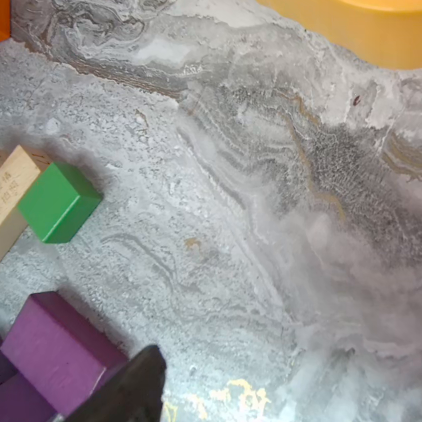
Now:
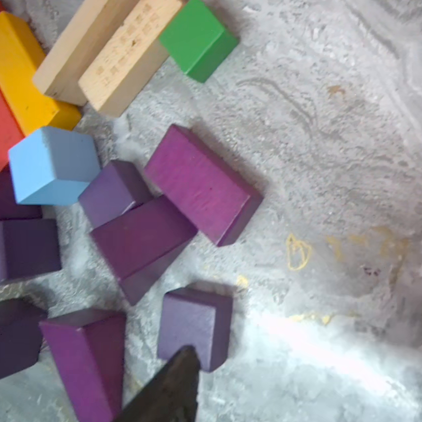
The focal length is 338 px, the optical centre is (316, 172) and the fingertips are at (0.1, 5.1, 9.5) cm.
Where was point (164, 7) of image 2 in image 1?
[23, 175]
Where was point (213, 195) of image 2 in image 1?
[70, 370]
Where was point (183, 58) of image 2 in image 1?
[40, 226]
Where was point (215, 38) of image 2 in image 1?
[72, 204]
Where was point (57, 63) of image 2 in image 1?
out of view
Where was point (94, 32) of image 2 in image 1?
out of view
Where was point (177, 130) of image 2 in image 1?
[34, 301]
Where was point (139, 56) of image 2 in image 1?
out of view
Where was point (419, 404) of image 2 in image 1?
out of view
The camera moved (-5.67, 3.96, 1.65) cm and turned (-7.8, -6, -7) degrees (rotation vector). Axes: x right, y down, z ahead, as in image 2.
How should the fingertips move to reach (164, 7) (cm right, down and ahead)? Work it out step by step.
In image 1: (23, 175)
Lens distortion: small, but non-square pixels can throw off triangulation
Depth ≈ 18.2 cm
Right of the camera ≈ -8.2 cm
Down from the camera ≈ -8.3 cm
From the fingertips = (right, down, depth) - fingertips = (-8.2, -8.3, 18.2) - (0.1, 5.1, 9.5) = (-8.3, -13.4, 8.7) cm
If I closed now, would that point be between the fingertips? no
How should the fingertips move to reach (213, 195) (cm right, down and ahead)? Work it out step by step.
In image 1: (70, 370)
Lens distortion: small
With the camera's turn undone = (70, 370) rotated by (7.8, 6, 7) degrees = (116, 277)
Shift in x = 116 - 213 = -97 px
Pixels from centre = 116 - 316 = -200 px
Depth = (focal length * move right - pixels from centre * move ahead) / shift = (338 * (-5.67) - (-200) * 1.65) / (-97) = (-1916.46 - (-330)) / (-97) = -1586.46 / (-97) = 16.4 cm
Right of the camera = (x - centre x) * depth / focal length = (213 - 316) * 16.4 / 338 = -5.0 cm
Down from the camera = (y - centre y) * depth / focal length = (195 - 172) * 16.4 / 338 = 1.1 cm
From the fingertips = (right, down, depth) - fingertips = (-5.0, 1.1, 16.4) - (0.1, 5.1, 9.5) = (-5.1, -4.0, 6.9) cm
If I closed now, would that point be between the fingertips? no
